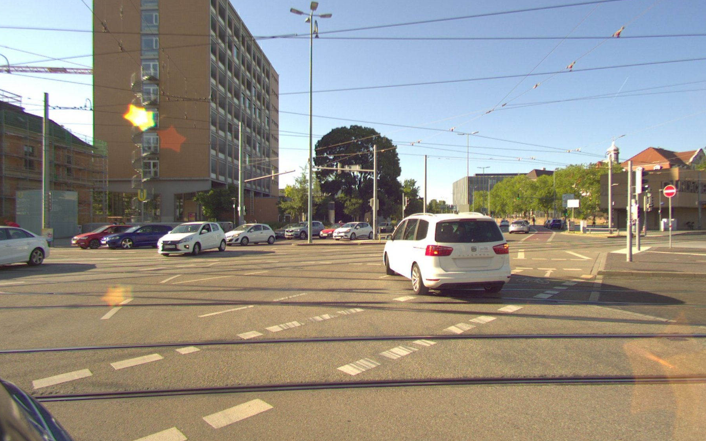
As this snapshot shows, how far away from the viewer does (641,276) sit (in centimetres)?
1088

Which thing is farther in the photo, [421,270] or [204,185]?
[204,185]

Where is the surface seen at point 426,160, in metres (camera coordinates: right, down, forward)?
(6.57, -5.19, 35.19)

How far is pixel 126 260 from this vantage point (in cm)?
1634

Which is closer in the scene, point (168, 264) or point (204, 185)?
point (168, 264)

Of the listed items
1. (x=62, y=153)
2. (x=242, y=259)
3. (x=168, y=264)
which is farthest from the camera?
(x=62, y=153)

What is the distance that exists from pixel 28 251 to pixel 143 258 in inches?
171

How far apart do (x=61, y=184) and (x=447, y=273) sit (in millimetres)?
50548

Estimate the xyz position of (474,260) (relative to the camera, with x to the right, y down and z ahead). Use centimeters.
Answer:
(220, 71, 712)

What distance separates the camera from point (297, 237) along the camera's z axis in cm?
3465

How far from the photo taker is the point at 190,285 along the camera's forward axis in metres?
9.73

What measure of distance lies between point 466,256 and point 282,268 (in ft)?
24.6

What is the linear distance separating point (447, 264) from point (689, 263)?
41.0 feet

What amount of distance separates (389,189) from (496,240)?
67.2 m

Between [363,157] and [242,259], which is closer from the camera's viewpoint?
[242,259]

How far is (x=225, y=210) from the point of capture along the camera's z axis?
186ft

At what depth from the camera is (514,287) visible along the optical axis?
7260 millimetres

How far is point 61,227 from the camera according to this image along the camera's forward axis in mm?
34923

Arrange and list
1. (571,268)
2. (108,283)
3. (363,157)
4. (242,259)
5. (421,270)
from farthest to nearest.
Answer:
(363,157) → (242,259) → (571,268) → (108,283) → (421,270)

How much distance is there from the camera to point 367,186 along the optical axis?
2752 inches

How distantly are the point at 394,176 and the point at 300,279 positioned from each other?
209 feet

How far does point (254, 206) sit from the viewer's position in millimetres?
62492

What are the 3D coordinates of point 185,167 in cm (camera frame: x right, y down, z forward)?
(-2509, -771, 5846)
